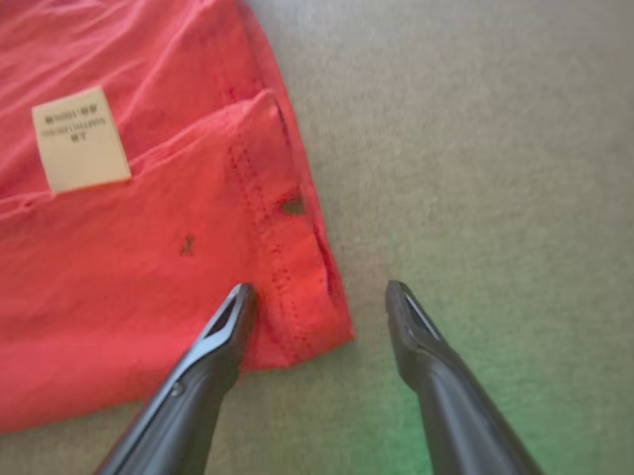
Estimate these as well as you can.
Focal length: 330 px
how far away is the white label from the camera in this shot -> The depth of the white label is 11.4 cm.
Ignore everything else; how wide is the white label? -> Side to side, the width of the white label is about 2.9 cm.
